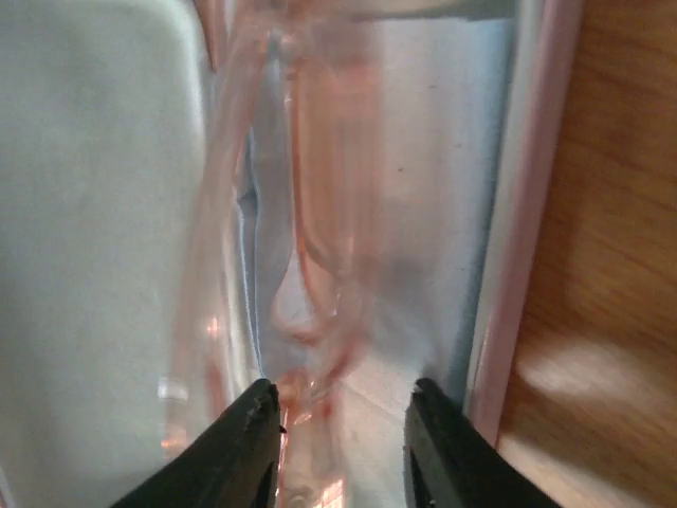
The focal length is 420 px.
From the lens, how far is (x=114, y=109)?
5.79 inches

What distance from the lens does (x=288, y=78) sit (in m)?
0.099

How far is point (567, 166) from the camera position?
0.214ft

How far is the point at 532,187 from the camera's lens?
0.073 metres

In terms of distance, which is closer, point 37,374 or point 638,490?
point 638,490

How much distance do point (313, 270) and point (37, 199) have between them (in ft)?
0.394

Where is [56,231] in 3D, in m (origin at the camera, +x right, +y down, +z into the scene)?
(-0.111, -0.008, 0.162)

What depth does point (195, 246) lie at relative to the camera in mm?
149

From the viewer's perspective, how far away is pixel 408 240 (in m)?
0.093

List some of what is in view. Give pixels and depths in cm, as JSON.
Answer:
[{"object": "open pink case", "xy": [495, 265], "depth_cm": 8.1}, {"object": "light-blue cloth", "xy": [434, 148], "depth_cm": 8.2}, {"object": "sunglasses", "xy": [317, 213], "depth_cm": 10.6}]

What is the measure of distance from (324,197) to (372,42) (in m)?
0.037

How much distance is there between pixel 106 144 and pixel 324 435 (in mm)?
129

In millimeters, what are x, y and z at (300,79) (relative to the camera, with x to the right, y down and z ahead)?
(-9, -41, 97)

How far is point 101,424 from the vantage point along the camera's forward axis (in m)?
0.182

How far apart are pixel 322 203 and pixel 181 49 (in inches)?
2.66

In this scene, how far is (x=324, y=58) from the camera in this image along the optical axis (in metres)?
0.092

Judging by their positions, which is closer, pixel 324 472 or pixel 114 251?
pixel 324 472

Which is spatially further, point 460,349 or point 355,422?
point 355,422
